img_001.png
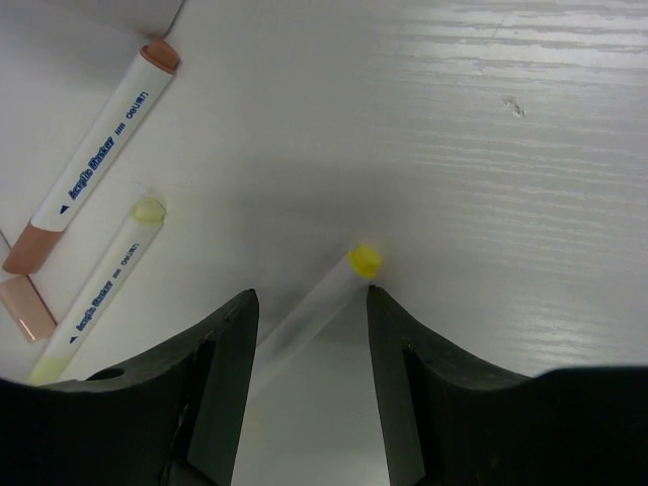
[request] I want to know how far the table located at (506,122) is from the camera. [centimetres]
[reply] 12.7
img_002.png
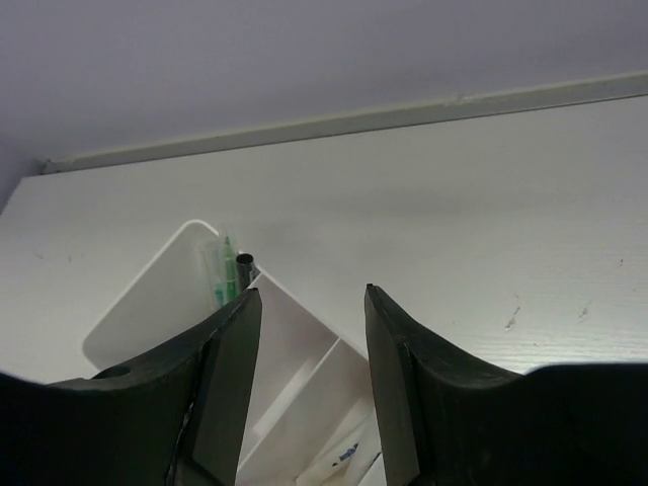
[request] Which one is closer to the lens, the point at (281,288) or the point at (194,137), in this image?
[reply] point at (281,288)
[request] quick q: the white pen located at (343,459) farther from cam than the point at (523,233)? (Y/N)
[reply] N
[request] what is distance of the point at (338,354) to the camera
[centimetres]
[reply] 21.0
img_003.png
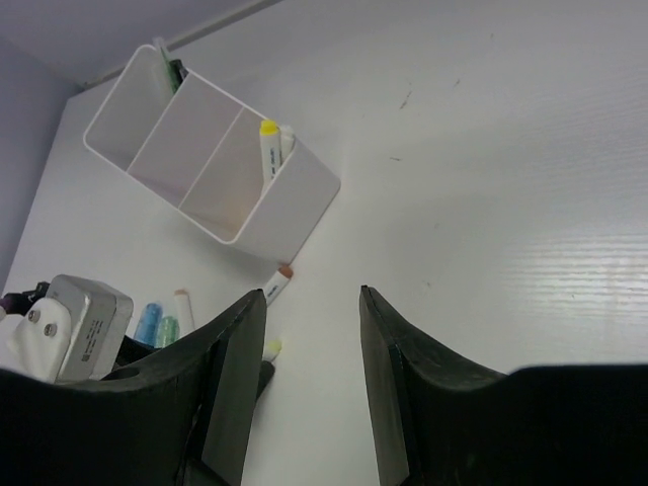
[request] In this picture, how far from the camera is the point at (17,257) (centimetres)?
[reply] 62.3
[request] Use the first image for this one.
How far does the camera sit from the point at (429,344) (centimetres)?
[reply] 9.2
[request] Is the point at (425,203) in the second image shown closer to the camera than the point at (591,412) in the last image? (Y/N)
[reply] N
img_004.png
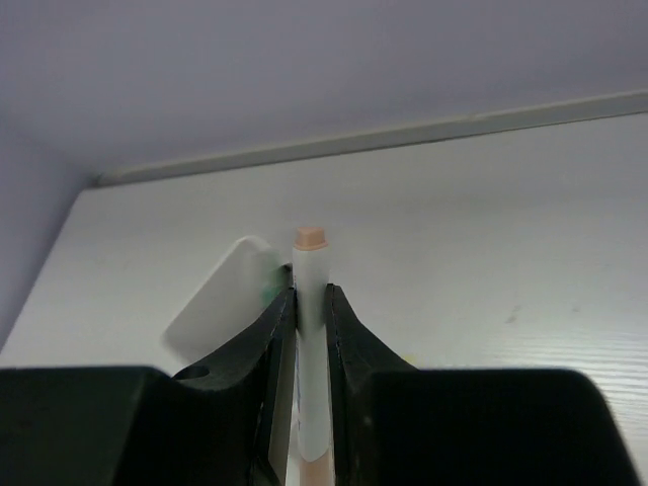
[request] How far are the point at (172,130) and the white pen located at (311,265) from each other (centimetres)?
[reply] 48.4
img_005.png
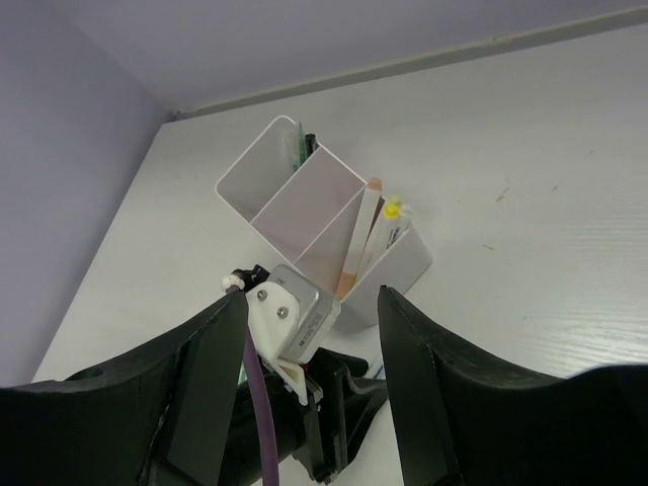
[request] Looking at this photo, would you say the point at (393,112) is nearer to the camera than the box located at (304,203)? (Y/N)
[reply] N
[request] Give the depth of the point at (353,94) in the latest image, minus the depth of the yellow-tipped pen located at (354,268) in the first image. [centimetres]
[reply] 39.2
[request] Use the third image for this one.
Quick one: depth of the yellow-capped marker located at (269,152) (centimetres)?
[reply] 27.5
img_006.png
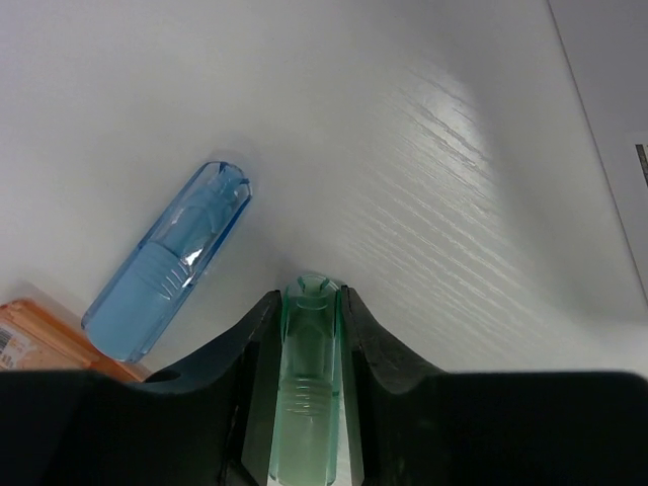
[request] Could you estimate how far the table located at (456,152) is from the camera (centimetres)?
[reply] 13.4
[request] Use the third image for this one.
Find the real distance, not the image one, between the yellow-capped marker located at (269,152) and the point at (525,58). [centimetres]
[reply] 20.2
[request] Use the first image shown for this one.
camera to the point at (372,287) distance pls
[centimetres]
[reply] 14.8
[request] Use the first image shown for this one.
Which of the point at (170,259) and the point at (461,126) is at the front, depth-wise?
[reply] point at (461,126)
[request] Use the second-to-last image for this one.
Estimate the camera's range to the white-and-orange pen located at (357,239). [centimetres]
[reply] 34.3
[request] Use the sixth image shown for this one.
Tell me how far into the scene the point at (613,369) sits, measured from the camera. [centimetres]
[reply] 14.6
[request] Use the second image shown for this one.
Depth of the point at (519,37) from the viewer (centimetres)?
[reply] 33.8
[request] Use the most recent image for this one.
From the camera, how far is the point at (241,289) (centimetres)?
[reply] 15.0
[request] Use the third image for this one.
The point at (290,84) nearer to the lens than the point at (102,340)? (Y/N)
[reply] N
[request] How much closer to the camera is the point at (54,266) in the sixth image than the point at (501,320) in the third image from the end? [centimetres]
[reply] 16.2
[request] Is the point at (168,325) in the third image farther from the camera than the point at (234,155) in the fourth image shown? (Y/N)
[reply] N
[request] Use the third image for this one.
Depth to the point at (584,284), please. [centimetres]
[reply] 23.1
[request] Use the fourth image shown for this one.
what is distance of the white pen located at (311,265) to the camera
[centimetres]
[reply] 14.2
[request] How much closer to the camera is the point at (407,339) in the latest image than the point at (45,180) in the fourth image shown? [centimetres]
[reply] 47.9
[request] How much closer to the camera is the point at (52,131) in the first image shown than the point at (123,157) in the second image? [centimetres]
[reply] 37.7
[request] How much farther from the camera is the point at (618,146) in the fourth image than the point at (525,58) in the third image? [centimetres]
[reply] 5.2
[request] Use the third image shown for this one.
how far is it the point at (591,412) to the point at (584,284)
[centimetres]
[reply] 23.7
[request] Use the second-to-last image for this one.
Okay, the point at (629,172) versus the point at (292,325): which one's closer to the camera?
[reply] point at (292,325)
